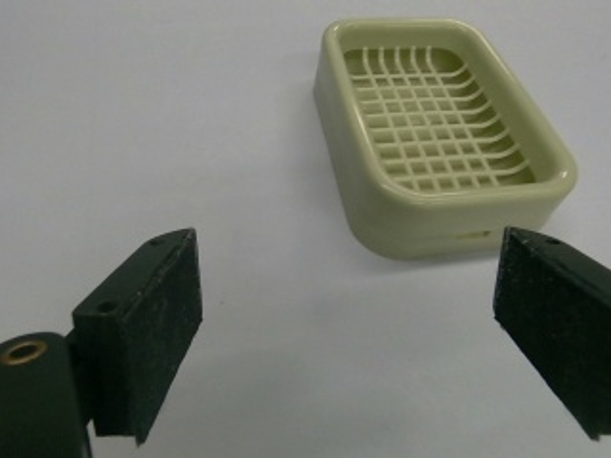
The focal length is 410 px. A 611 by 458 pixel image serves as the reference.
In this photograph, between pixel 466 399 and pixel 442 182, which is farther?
pixel 442 182

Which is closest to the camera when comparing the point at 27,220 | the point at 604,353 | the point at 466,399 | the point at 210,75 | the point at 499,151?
the point at 604,353

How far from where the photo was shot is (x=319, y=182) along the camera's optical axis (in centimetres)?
18.8

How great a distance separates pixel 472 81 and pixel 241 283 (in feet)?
0.503

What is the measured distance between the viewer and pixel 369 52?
217 mm

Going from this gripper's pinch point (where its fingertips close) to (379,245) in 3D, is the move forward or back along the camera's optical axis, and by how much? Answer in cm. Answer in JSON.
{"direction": "forward", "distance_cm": 5.1}

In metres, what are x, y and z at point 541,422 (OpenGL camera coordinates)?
(0.077, -0.064, -0.135)

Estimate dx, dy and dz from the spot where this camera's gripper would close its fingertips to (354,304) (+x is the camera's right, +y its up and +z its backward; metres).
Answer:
(0.008, -0.022, -0.042)

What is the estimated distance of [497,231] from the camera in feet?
0.536

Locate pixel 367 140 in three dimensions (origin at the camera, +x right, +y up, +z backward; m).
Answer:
(0.024, 0.034, -0.160)

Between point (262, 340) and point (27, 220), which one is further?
point (27, 220)

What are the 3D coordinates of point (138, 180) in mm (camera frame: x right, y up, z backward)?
(-73, 21, -180)

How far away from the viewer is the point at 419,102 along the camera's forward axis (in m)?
0.199

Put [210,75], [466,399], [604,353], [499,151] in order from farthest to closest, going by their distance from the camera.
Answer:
[210,75]
[499,151]
[466,399]
[604,353]

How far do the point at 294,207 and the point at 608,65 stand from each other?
0.232 m

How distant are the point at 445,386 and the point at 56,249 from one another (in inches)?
5.96

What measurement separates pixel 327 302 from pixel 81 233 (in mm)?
101

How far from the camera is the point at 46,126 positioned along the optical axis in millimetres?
194

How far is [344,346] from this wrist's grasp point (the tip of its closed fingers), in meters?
0.048

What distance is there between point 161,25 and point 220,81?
6.5cm

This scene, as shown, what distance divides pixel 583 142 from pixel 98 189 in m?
0.240

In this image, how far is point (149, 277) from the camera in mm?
74

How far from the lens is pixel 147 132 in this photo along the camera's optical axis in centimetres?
19.7

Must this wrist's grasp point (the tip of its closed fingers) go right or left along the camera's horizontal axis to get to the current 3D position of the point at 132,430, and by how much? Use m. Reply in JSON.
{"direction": "left", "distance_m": 0.039}

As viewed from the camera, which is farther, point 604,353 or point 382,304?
point 382,304

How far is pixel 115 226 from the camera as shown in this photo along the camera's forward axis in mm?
166

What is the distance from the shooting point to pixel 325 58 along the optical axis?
0.636ft
